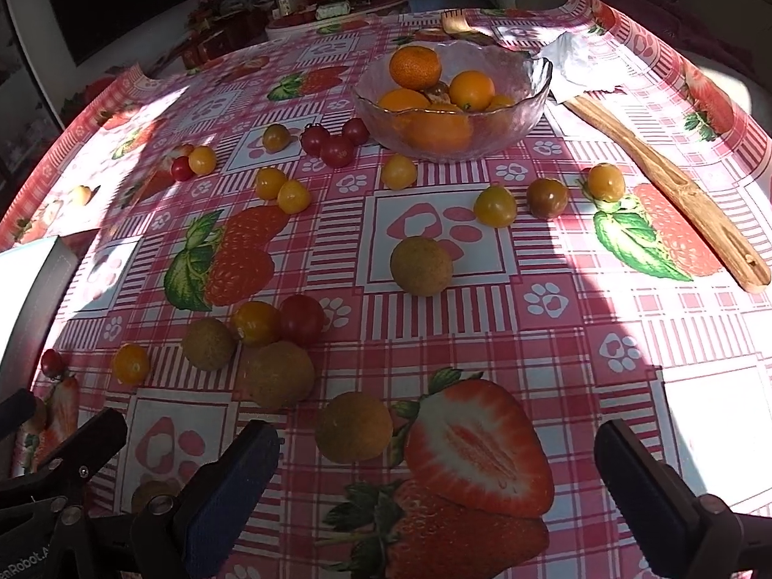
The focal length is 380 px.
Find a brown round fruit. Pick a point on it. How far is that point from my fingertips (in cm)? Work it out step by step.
Where the fingertips would meet: at (438, 420), depth: about 12.9 cm
Brown round fruit: at (352, 428), depth: about 12.4 cm
Forward = object depth - fingertip depth = 12.4 - 12.9 = -0.5 cm
Right of the fingertips: about -2.9 cm
Down from the fingertips: about 0.2 cm
Distance = sqrt(forward^2 + right^2 + down^2) = sqrt((-0.5)^2 + (-2.9)^2 + 0.2^2) = 2.9 cm
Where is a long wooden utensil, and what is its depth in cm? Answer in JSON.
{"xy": [667, 181], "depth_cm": 19.3}
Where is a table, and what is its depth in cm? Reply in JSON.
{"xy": [566, 339], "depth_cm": 15.3}
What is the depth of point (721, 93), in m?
0.186
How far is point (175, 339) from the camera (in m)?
0.166
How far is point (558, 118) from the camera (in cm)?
24.8
